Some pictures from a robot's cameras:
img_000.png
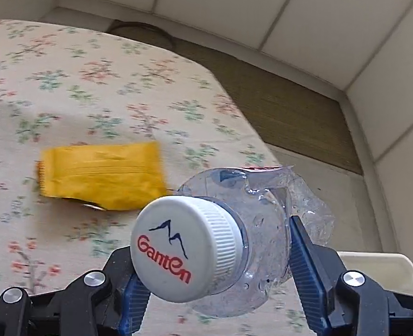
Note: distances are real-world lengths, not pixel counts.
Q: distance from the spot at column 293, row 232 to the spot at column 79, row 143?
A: 26.1 cm
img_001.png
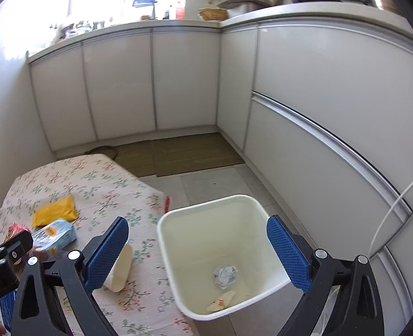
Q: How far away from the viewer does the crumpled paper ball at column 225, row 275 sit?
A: 41.1 cm
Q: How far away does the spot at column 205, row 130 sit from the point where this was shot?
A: 117.7 cm
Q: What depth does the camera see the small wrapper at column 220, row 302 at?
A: 36.3 cm
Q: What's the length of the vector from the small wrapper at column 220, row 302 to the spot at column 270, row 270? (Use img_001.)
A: 17.3 cm
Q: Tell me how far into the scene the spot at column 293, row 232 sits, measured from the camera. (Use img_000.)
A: 10.7 cm
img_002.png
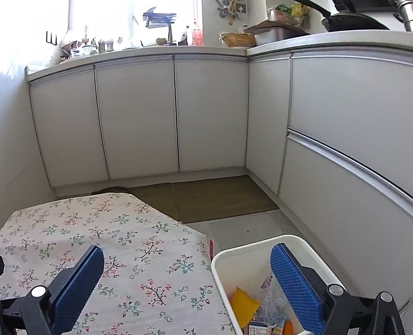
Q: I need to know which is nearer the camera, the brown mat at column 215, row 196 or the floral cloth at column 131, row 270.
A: the floral cloth
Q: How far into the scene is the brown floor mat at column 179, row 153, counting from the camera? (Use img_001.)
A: 99.3 cm
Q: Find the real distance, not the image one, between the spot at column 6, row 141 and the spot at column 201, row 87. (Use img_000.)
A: 29.2 cm
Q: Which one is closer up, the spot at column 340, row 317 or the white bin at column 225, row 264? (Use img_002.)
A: the spot at column 340, row 317
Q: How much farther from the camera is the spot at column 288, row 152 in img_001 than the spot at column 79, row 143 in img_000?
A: 24.9 cm
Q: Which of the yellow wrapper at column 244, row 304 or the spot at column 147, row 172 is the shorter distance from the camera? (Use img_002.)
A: the yellow wrapper at column 244, row 304
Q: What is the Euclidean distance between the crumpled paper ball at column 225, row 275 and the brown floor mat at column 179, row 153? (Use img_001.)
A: 72.8 cm
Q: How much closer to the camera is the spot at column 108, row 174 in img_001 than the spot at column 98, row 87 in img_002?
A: 43.8 cm
